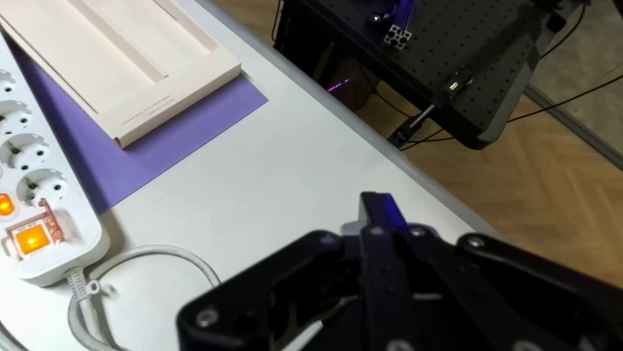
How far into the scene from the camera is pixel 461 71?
0.52 meters

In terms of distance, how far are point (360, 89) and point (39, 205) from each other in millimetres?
1248

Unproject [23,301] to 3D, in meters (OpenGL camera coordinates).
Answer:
(-0.254, -0.109, -0.313)

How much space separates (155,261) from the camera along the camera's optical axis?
14.06 inches

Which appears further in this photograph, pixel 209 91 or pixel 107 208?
pixel 209 91

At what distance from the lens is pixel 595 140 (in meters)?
1.81

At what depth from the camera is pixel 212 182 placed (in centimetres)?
41.0

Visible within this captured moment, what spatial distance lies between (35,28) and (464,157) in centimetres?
147.8

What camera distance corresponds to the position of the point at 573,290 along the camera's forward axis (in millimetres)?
97

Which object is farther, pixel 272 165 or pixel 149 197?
pixel 272 165

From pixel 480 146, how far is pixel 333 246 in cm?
47.3

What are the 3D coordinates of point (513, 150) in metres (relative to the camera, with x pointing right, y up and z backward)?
(0.911, 0.122, -1.629)

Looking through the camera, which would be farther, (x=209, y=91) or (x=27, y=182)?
(x=209, y=91)

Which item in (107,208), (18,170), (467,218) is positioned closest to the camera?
(18,170)

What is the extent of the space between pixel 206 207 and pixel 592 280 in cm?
35.4

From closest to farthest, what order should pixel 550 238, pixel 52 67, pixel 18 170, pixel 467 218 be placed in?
pixel 18 170 < pixel 52 67 < pixel 467 218 < pixel 550 238

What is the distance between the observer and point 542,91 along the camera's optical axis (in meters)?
2.01

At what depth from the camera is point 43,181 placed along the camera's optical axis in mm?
335

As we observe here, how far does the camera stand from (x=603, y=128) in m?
1.86

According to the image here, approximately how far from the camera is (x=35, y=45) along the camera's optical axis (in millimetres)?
418

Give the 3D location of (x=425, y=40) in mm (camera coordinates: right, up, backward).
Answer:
(169, 207, -542)

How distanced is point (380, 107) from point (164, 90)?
1.32 m

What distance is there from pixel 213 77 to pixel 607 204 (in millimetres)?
1921
